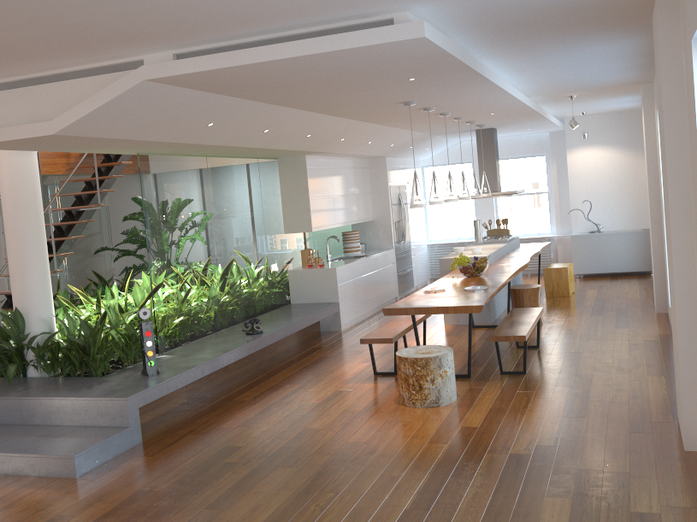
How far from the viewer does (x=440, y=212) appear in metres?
14.4

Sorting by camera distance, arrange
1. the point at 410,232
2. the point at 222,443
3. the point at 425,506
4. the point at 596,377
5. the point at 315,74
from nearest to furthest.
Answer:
the point at 425,506
the point at 315,74
the point at 222,443
the point at 596,377
the point at 410,232

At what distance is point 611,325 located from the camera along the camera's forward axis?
8439 millimetres

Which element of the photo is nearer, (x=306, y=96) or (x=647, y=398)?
(x=647, y=398)

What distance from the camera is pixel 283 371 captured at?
770 cm

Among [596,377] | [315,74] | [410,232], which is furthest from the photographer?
[410,232]

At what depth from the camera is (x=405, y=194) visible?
1272cm

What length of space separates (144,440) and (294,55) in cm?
317

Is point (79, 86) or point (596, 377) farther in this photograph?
point (596, 377)

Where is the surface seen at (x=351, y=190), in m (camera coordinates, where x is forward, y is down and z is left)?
(11.12, -1.03, -0.05)

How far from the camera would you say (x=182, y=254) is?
762 centimetres

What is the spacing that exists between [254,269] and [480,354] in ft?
9.60

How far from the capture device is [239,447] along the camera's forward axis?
17.8 ft

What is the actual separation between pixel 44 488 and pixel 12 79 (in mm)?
2731

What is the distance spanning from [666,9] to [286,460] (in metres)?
3.65

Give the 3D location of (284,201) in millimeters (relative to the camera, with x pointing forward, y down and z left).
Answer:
(9771, -772, 825)

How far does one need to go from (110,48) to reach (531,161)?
10345 millimetres

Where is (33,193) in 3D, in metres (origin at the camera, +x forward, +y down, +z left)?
(6.68, -0.59, 2.75)

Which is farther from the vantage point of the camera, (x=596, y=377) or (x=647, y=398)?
(x=596, y=377)

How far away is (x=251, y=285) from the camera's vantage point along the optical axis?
8947mm

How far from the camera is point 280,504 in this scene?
4.34 meters

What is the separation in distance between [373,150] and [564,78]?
3.66 metres

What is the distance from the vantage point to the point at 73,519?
4407mm
